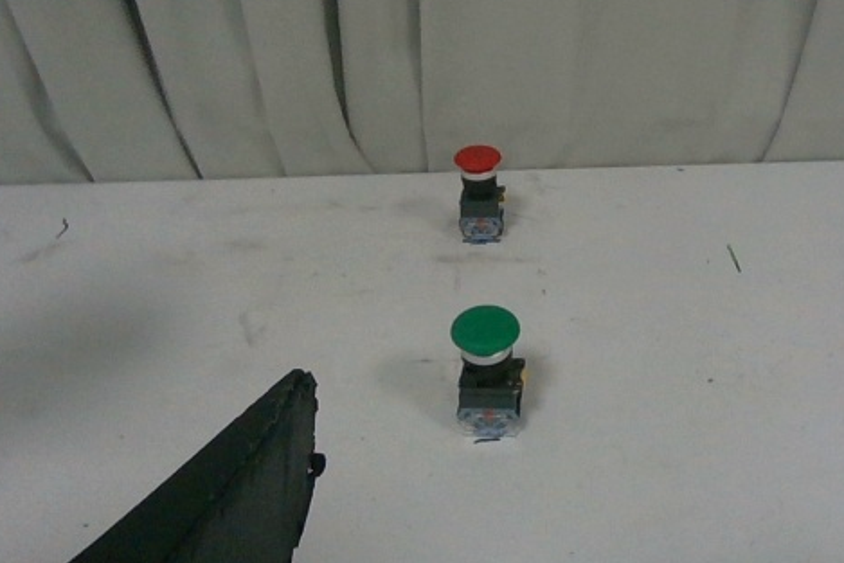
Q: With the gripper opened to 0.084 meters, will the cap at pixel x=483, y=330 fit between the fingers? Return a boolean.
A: True
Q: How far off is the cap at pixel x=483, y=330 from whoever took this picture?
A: 39.6 centimeters
